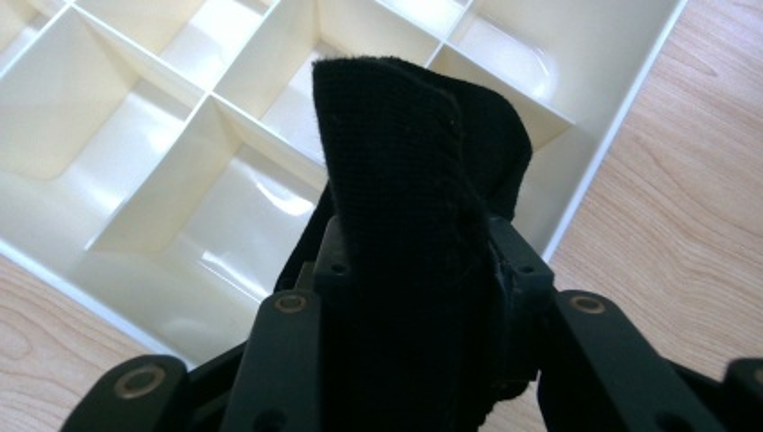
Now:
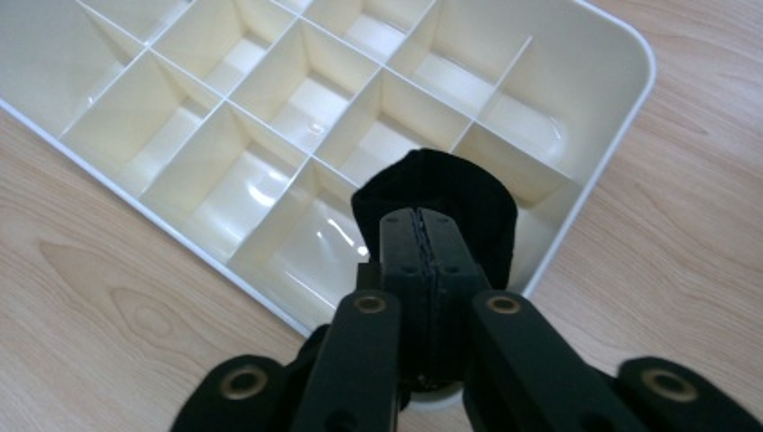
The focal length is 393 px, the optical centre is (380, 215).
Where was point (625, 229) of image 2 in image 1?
[623, 193]
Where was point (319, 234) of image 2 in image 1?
[242, 207]
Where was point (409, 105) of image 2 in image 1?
[356, 27]
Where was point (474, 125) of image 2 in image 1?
[444, 48]
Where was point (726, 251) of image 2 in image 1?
[733, 216]
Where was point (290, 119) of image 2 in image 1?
[194, 49]
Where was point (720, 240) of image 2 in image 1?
[728, 203]
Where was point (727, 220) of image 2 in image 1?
[736, 180]
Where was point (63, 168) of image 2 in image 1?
out of view
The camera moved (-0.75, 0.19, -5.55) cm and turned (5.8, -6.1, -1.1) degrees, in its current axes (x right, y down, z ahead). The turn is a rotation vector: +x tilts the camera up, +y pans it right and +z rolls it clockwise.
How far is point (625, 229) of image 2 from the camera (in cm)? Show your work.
Same point in image 1: (623, 193)
Lens distortion: small
Without the rotation = (623, 193) rotated by (-5.8, 6.1, 1.1) degrees = (685, 238)
Shift in x = 685 − 625 = 60 px
Pixels from centre = 685 − 380 = 305 px
Depth = (focal length × move right − pixels from centre × move ahead) / shift = (393 × (-0.75) − 305 × (-5.55)) / 60 = (-294.75 − (-1692.75)) / 60 = 1398 / 60 = 23.3 cm
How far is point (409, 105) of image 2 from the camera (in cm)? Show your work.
Same point in image 1: (356, 27)
Lens distortion: small
Without the rotation = (356, 27) rotated by (-5.8, 6.1, 1.1) degrees = (401, 74)
Shift in y = 74 − 105 = -31 px
Pixels from centre = 74 − 215 = -141 px
Depth = (focal length × move down − pixels from centre × move ahead) / shift = (393 × 0.19 − (-141) × (-5.55)) / (-31) = (74.67 − 782.55) / (-31) = -707.88 / (-31) = 22.8 cm
